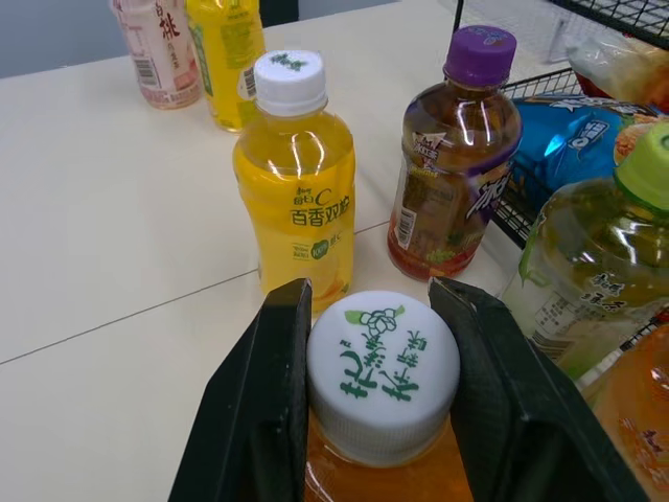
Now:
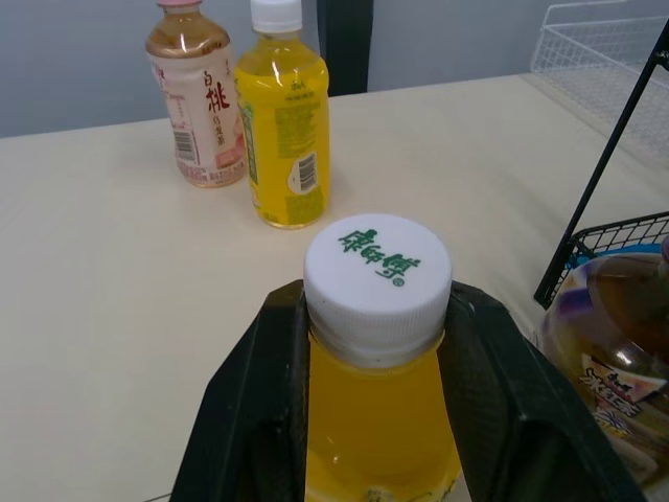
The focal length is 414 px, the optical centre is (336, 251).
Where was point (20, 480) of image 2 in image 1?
[78, 301]
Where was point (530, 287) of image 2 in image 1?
hidden
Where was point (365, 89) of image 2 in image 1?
[296, 17]
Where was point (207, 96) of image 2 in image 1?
[160, 25]
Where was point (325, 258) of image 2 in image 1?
[259, 68]
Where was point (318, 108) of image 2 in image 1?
[253, 25]
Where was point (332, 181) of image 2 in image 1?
hidden
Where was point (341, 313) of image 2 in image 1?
[268, 85]
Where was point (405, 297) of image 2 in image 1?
[296, 75]
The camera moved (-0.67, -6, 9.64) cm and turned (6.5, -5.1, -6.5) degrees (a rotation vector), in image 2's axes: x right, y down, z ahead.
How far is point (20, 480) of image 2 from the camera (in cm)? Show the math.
Match in image 1: (78, 301)
Lens distortion: small
With the camera's turn undone = (78, 301) rotated by (-6.5, 5.1, 6.5) degrees = (117, 319)
Shift in y = 319 - 480 = -161 px
Pixels from centre = 319 - 251 = 68 px
Depth = (focal length * move down - pixels from centre * move ahead) / shift = (414 * (-6) - 68 * 9.64) / (-161) = (-2484 - 655.52) / (-161) = -3139.52 / (-161) = 19.5 cm
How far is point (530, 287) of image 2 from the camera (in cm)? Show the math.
Match in image 1: hidden, so can't triangulate
Estimated depth: about 28.4 cm
